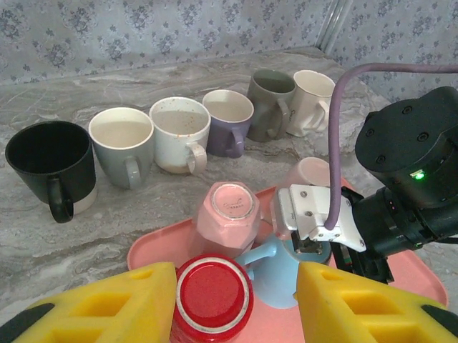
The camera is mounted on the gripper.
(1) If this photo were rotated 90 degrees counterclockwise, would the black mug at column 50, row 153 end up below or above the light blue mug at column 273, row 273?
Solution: below
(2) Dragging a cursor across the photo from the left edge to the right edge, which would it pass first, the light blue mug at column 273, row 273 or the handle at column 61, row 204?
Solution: the handle
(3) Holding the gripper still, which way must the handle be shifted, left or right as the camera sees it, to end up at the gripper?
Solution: right
